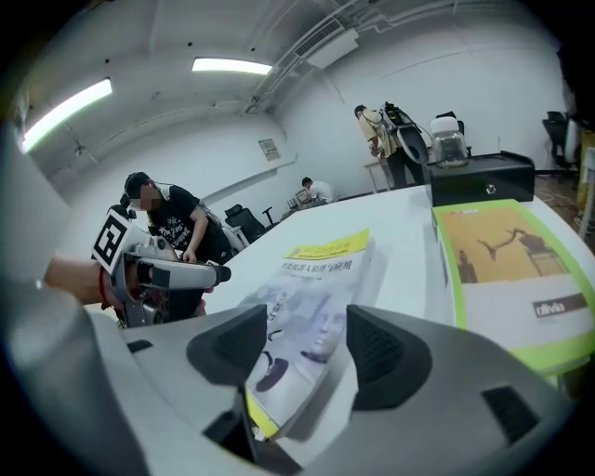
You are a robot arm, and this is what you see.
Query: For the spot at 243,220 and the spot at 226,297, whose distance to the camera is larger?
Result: The spot at 243,220
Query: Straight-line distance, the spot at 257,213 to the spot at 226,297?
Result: 2.83 meters
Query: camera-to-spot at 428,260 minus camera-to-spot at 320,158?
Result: -2.99 meters
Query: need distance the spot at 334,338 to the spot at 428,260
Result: 0.16 meters
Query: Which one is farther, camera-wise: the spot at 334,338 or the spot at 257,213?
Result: The spot at 257,213
